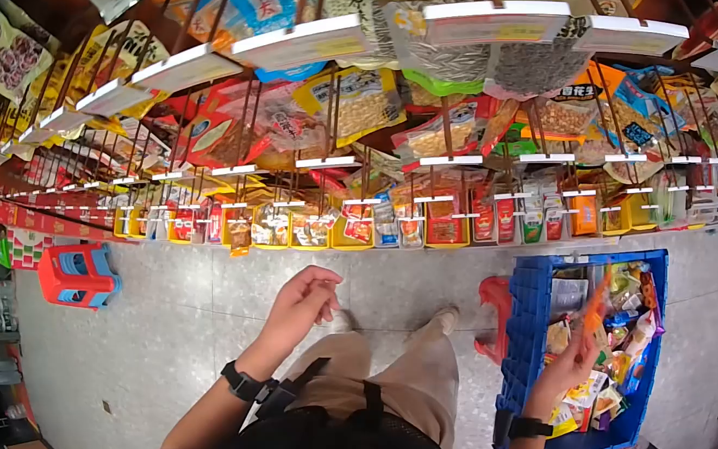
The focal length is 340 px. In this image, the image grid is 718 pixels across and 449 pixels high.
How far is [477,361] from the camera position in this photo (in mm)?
1426

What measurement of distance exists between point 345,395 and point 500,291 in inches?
38.34

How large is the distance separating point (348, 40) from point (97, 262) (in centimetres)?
253.9

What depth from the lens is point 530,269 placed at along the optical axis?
31.13 inches

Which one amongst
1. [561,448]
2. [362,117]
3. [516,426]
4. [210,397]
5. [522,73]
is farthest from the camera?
[561,448]

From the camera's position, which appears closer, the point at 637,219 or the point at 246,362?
the point at 246,362

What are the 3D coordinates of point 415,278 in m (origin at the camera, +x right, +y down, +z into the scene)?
(0.252, 0.244, 1.495)

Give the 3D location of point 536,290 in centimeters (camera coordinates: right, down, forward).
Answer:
(43.3, 17.0, 73.1)

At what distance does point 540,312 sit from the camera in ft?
2.268

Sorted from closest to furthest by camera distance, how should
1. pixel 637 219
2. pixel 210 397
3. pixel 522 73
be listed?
pixel 522 73 < pixel 210 397 < pixel 637 219

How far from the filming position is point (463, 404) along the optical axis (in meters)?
1.421

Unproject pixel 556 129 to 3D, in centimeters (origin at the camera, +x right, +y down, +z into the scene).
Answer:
(41.8, -19.1, 59.6)

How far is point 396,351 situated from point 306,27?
1.571 metres

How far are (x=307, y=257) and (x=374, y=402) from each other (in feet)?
4.104

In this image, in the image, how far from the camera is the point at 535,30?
0.155m

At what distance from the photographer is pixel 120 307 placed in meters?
2.006

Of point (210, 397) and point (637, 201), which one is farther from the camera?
point (637, 201)

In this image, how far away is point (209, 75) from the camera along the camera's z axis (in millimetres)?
220

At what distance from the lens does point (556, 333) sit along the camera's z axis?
0.754m

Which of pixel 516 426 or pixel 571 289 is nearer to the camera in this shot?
pixel 516 426

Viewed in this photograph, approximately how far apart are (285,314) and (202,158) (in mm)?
457

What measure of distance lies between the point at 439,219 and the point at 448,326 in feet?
1.637

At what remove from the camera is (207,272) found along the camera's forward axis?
1806mm
